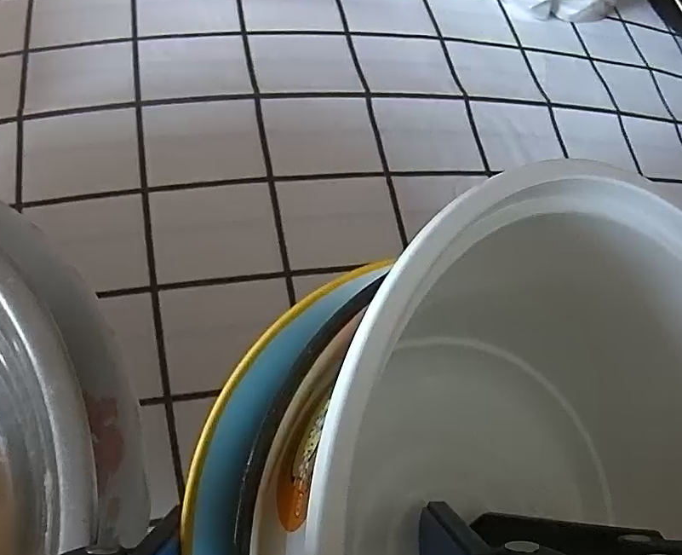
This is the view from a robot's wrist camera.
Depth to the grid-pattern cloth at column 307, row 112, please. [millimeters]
262 millimeters
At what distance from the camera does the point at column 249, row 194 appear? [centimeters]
24.0 centimeters
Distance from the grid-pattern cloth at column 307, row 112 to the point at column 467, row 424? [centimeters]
15.6 centimeters
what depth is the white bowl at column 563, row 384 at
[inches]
6.5 inches
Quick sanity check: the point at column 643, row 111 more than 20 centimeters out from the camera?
Yep
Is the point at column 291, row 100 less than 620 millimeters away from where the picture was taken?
Yep
